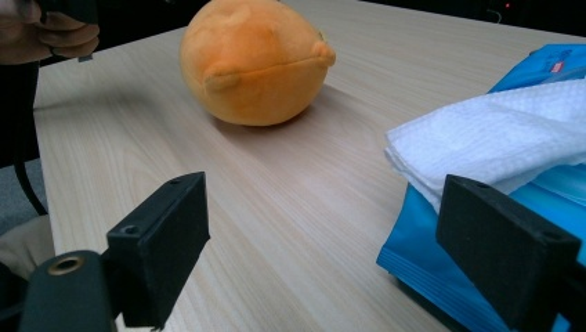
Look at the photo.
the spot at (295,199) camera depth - 216 millimeters.
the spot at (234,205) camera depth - 218 millimeters.
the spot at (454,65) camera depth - 358 millimeters.
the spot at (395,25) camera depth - 491 millimeters.
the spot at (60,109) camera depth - 364 millimeters.
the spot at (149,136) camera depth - 300 millimeters.
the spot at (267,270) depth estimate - 176 millimeters.
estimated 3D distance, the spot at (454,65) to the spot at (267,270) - 331 millimeters.
